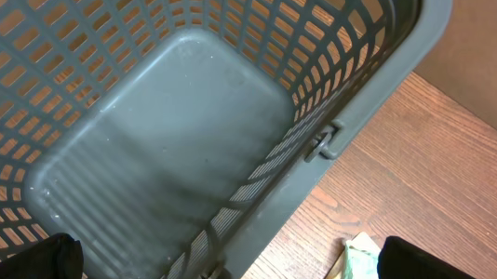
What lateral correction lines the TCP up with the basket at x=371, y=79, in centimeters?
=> right by 7.8 centimeters
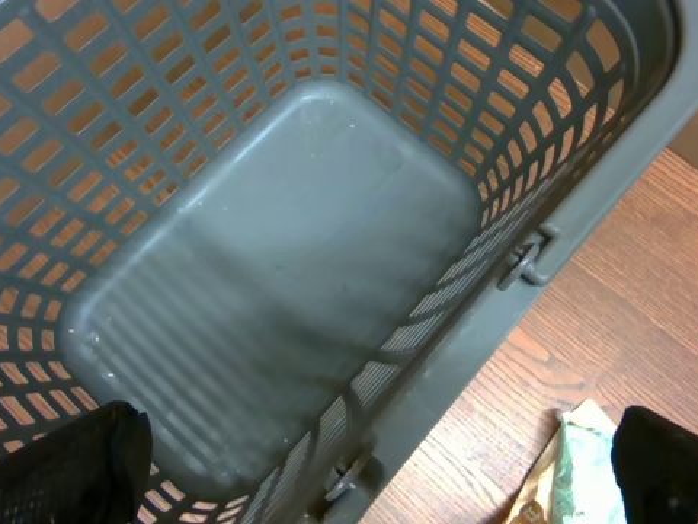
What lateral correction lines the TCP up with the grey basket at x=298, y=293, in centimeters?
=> left by 6.7 centimeters
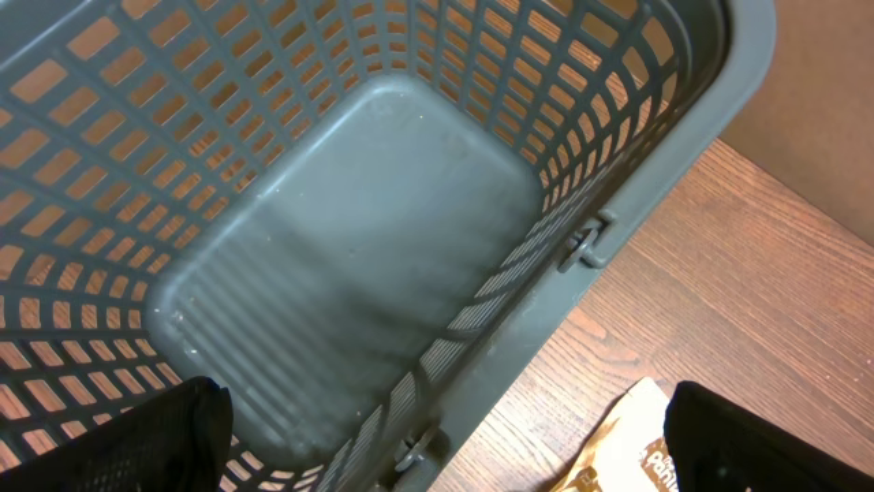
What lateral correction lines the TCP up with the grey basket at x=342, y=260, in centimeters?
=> left by 9.6 centimeters
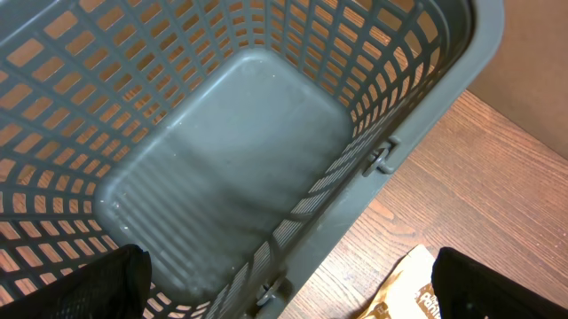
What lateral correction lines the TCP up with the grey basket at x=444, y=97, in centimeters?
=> right by 8.5 centimeters
